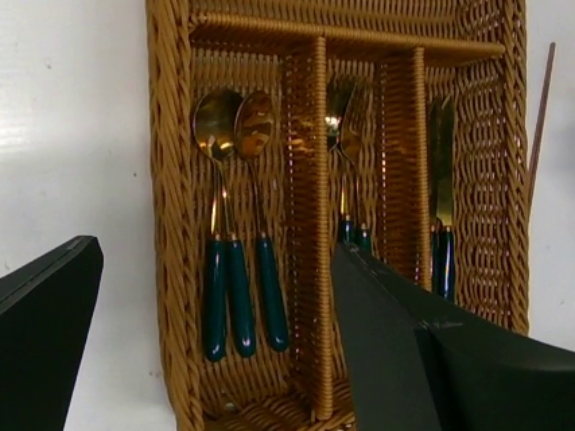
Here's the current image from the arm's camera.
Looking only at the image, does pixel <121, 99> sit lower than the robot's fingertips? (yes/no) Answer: no
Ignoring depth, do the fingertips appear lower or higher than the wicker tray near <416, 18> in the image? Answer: lower
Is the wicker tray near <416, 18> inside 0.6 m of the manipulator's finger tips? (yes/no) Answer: yes
